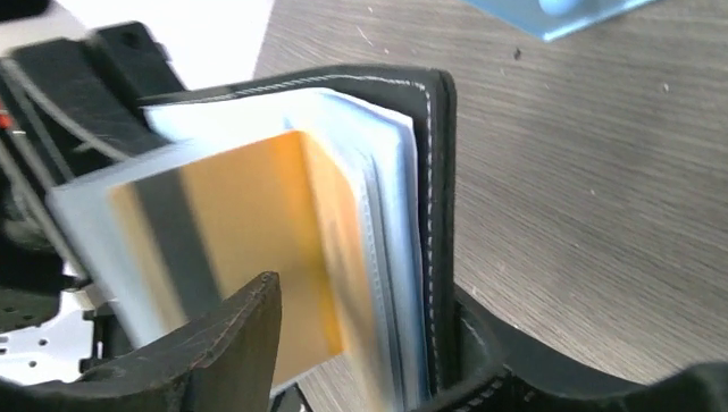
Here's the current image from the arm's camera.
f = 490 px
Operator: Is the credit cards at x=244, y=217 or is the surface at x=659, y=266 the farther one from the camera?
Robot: the surface at x=659, y=266
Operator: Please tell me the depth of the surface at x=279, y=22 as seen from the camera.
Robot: roughly 59.2 centimeters
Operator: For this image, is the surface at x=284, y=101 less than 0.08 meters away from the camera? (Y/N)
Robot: N
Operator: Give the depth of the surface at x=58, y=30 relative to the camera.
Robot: roughly 19.8 centimeters
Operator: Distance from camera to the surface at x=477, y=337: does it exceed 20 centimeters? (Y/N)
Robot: N
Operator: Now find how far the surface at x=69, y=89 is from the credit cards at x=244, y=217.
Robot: roughly 8.9 centimeters
